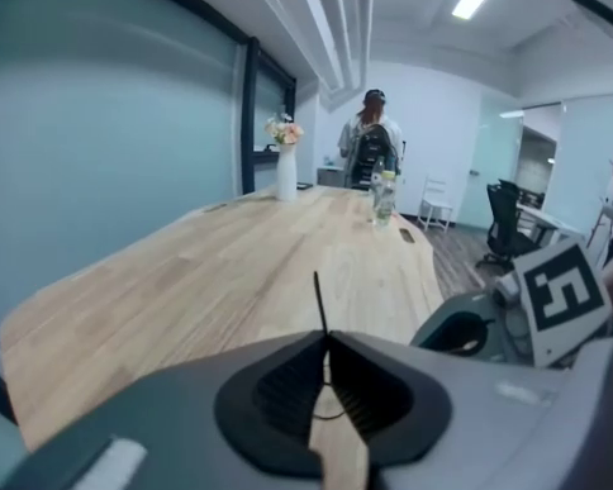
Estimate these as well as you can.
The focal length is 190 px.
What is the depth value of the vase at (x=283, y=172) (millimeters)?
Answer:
774mm.
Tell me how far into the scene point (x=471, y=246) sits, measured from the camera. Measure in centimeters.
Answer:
229.5cm.
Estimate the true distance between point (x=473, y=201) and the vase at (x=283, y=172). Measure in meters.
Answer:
3.635m.
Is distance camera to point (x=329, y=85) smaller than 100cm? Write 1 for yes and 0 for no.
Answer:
0
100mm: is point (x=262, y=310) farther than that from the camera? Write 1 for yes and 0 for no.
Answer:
1
